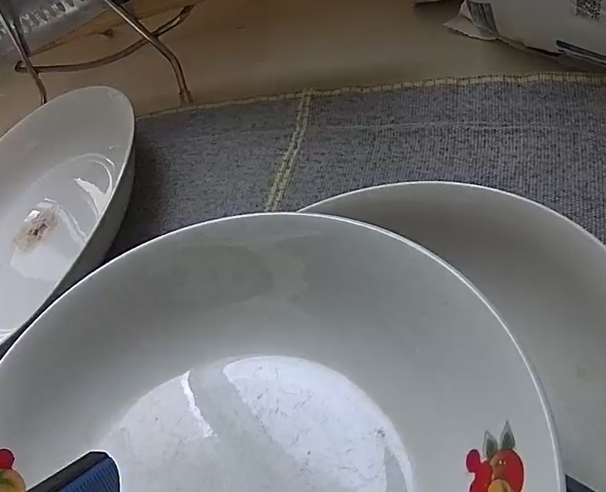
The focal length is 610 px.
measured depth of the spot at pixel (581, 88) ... 22.2 cm
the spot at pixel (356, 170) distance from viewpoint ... 25.3 cm
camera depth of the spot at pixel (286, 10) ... 35.2 cm
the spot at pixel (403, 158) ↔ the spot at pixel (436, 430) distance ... 13.4 cm
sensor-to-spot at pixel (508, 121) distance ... 23.1 cm
